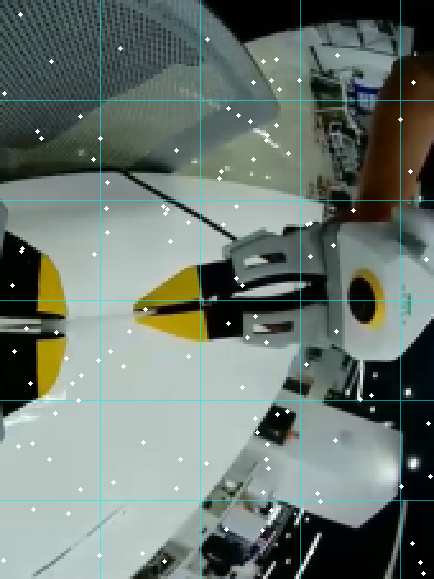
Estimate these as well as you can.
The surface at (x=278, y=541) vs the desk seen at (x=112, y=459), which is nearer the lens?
Pretty sure it's the desk seen at (x=112, y=459).
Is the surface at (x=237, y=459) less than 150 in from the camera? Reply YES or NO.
YES
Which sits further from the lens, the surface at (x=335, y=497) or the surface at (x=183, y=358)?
Farther: the surface at (x=335, y=497)
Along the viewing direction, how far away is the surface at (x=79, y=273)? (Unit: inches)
9.4 in.
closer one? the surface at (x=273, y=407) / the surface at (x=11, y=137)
I'd say the surface at (x=11, y=137).
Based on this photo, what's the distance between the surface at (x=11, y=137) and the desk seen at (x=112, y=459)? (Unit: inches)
Just about 17.6 in.
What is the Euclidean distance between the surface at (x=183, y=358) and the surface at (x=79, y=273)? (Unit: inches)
They're about 10.5 in apart.
